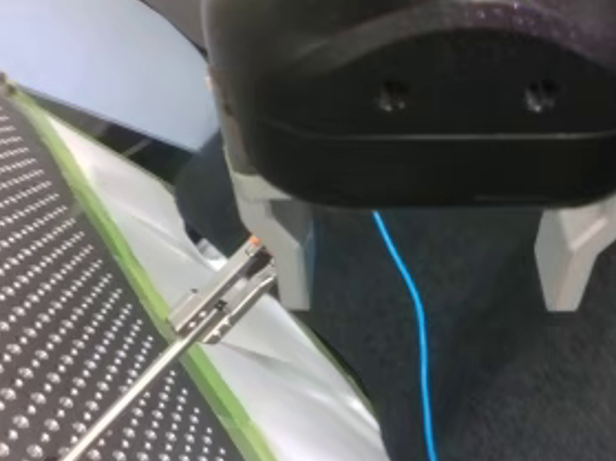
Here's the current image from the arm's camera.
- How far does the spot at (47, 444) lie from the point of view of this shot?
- ~0.367 m.
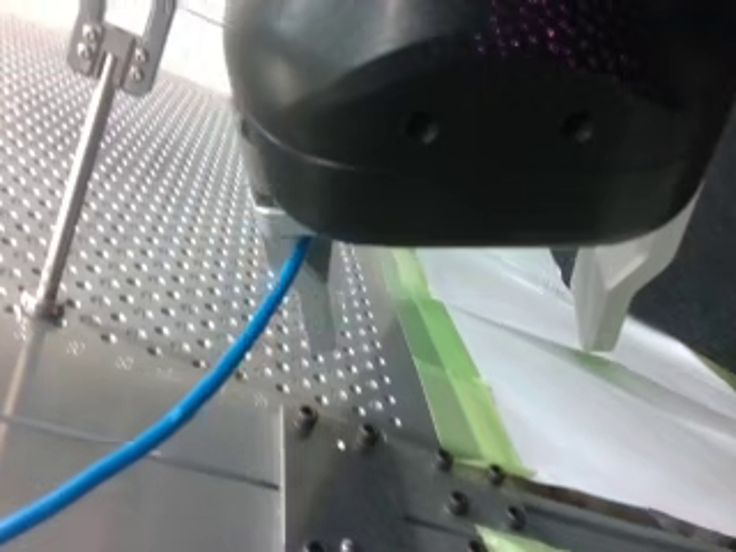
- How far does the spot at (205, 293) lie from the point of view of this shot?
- ~0.392 m.
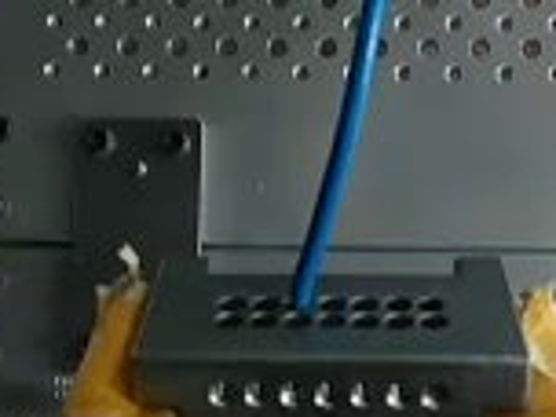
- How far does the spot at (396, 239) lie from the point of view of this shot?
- ~0.424 m.
